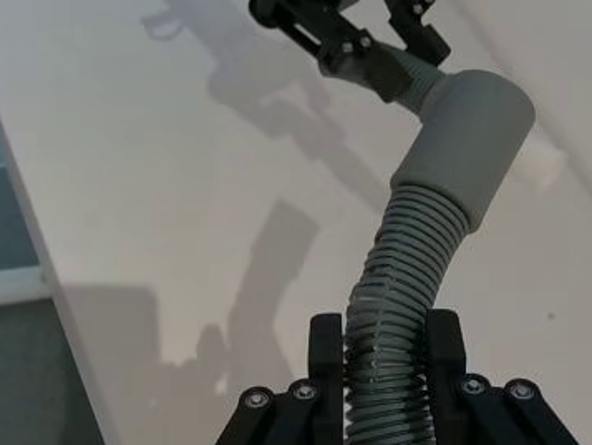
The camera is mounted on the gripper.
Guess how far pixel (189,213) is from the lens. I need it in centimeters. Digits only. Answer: 40
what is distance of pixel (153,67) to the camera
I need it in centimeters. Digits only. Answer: 46
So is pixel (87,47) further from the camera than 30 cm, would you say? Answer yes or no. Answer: Yes
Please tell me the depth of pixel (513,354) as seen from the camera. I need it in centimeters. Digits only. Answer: 42
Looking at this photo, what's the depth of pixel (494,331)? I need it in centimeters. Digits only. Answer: 43
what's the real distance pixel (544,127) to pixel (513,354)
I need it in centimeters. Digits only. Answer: 27
